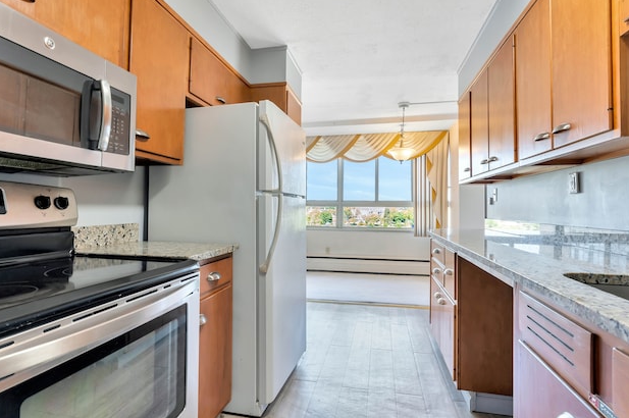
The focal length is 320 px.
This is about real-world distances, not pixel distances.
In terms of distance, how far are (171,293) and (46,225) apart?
635mm

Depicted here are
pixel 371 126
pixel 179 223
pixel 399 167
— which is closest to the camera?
pixel 179 223

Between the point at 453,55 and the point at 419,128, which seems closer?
the point at 453,55

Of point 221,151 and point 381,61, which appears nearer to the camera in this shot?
point 221,151

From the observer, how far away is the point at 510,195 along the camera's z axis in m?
2.47

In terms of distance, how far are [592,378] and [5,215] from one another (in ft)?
5.91

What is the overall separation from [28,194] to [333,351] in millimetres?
2132

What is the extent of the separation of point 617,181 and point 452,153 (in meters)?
3.78

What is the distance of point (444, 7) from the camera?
6.95ft

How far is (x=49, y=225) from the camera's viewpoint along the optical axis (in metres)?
1.32

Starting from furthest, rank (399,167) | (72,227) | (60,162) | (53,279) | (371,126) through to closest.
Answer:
1. (399,167)
2. (371,126)
3. (72,227)
4. (60,162)
5. (53,279)

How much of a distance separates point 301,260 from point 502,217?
5.50ft

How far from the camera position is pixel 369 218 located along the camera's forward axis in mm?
5881

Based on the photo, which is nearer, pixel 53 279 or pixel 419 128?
pixel 53 279

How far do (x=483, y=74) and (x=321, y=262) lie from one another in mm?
4201

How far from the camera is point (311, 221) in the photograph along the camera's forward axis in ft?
20.1

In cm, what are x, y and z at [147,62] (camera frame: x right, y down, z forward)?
(-81, -71, 155)

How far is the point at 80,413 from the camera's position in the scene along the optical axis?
0.84 meters

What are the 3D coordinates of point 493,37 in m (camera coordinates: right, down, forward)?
(1.19, -1.14, 2.13)

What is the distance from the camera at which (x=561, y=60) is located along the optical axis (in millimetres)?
1309

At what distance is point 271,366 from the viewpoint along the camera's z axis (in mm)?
1710

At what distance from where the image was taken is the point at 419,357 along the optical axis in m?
2.40

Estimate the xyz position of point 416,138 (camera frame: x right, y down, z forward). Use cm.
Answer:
(163, -113, 512)
